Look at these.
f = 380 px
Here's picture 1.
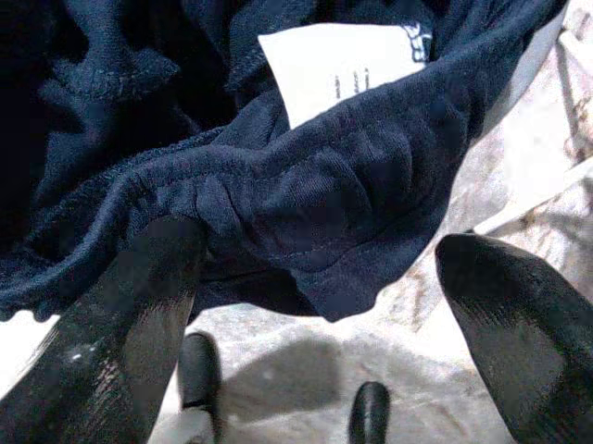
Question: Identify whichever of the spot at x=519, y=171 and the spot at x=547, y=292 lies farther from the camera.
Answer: The spot at x=519, y=171.

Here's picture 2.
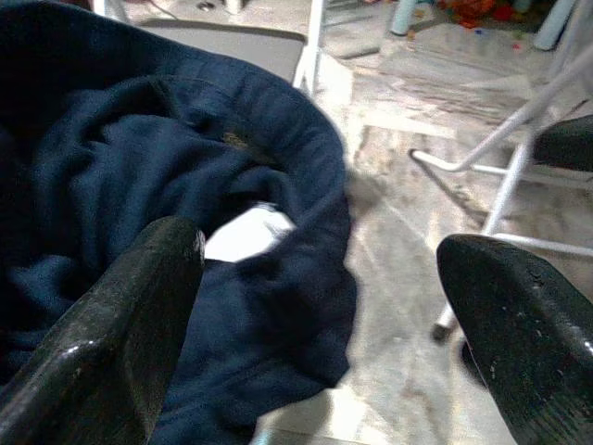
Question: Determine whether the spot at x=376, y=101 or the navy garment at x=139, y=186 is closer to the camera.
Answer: The navy garment at x=139, y=186.

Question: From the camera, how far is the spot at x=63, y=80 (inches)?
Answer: Roughly 7.2 inches.

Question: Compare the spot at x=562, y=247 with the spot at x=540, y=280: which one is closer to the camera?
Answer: The spot at x=540, y=280.

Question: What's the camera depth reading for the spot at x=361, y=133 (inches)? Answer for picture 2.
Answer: Roughly 44.4 inches.

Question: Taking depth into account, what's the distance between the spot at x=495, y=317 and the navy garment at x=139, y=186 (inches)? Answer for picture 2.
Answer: Roughly 5.6 inches.

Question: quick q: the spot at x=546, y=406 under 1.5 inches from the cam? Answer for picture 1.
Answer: No.

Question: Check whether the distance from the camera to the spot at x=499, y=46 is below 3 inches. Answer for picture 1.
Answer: No.

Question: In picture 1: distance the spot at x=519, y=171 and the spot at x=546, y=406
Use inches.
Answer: Roughly 31.3 inches.

